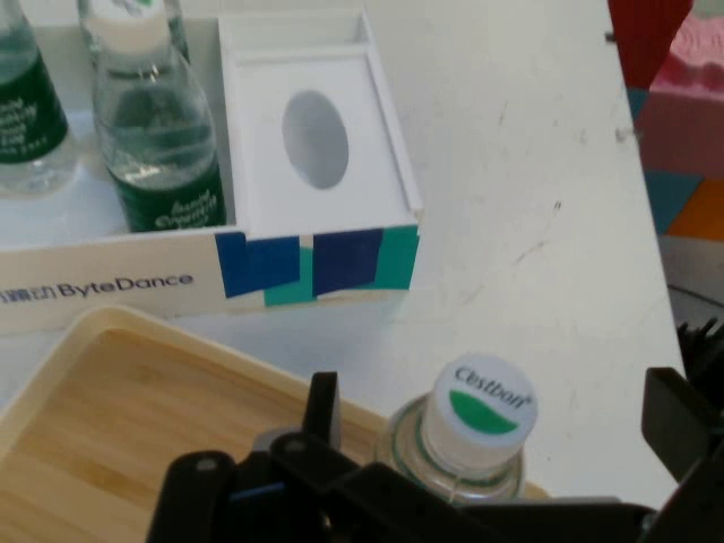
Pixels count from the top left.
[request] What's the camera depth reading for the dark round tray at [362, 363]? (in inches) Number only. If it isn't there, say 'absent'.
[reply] absent
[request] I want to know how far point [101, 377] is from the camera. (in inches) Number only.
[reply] 15.9
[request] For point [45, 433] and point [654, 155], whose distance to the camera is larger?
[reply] point [654, 155]
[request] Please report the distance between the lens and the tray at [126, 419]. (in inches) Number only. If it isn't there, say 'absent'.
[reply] 15.4
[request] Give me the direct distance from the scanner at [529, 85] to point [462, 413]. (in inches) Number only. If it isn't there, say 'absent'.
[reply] absent
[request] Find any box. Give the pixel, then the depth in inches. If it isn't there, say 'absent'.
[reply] [317, 266], 16.3 inches
